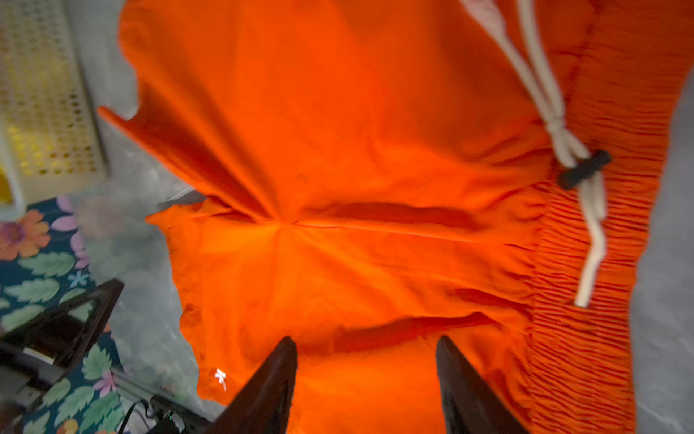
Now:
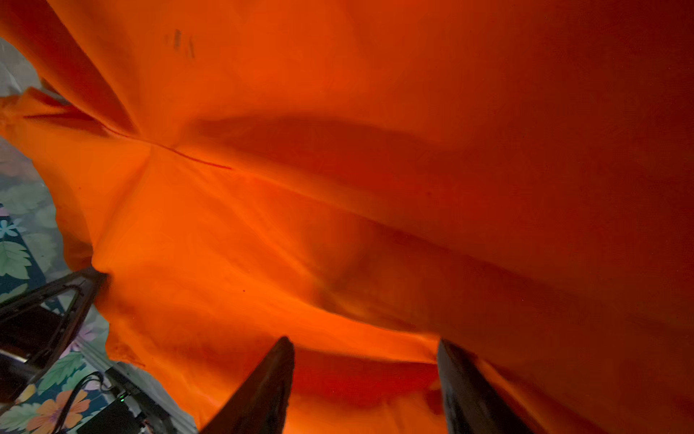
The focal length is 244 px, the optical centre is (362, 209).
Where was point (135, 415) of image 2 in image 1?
[180, 430]
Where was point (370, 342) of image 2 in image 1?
[371, 294]
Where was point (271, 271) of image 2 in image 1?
[320, 263]
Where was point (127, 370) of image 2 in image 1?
[176, 391]
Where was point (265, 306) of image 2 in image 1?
[315, 285]
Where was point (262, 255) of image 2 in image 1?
[316, 255]
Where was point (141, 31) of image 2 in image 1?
[264, 156]
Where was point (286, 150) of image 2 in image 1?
[331, 203]
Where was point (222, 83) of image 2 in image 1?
[302, 177]
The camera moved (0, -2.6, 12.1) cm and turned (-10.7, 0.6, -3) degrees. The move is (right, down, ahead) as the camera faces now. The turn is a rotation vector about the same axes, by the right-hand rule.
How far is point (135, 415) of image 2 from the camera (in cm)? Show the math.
Match in image 1: (180, 430)
Lens distortion: small, but non-square pixels can throw off triangulation
Depth: about 37.1 cm
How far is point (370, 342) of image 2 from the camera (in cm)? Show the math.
Match in image 1: (371, 294)
Lens distortion: small, but non-square pixels can throw off triangulation
Depth: about 11.0 cm
